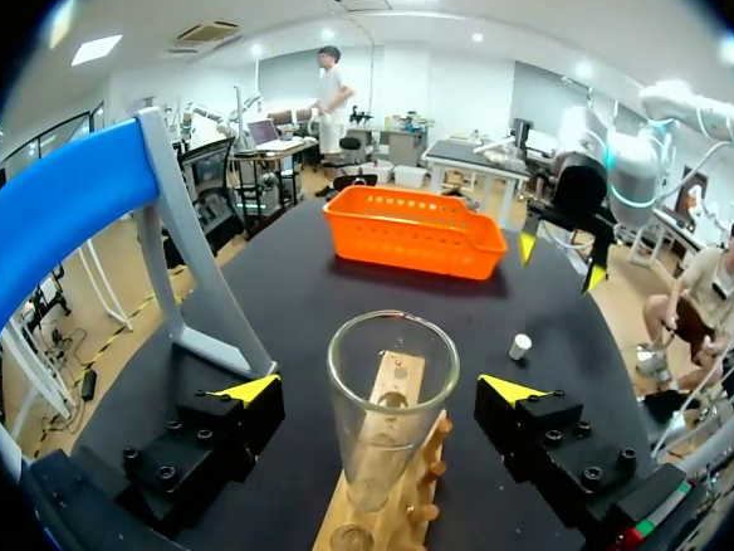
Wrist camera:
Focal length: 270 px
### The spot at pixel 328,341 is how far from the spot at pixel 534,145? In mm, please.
~5260 millimeters.

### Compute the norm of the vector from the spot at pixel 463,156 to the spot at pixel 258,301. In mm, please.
~1705 millimeters.

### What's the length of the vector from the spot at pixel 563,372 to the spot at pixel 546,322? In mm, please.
~94 millimeters.

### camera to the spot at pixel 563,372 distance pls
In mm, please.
~255 millimeters.

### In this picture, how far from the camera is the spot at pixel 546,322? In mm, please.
~331 millimeters.

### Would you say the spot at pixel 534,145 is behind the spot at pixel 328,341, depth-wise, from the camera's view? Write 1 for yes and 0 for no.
1

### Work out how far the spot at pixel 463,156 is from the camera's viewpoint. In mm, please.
~1603 millimeters.

